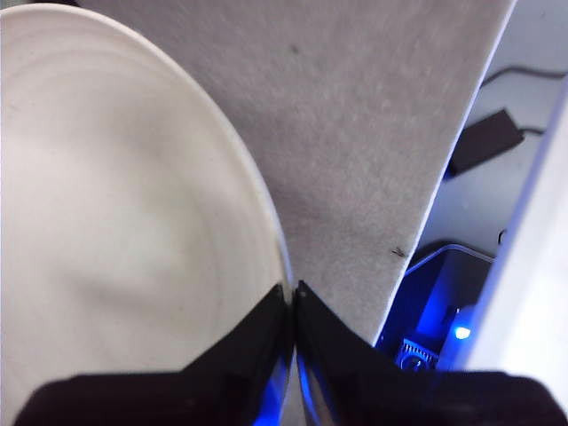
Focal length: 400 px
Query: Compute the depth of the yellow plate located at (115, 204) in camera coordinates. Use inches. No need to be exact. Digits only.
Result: 7
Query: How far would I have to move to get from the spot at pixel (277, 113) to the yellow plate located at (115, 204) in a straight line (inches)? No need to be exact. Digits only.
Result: 6
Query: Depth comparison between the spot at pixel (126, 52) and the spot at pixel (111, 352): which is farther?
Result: spot at pixel (111, 352)
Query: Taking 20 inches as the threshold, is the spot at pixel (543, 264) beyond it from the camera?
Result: no
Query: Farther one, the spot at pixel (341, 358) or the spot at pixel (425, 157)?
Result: spot at pixel (425, 157)
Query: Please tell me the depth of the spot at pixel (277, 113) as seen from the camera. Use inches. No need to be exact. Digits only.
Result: 12
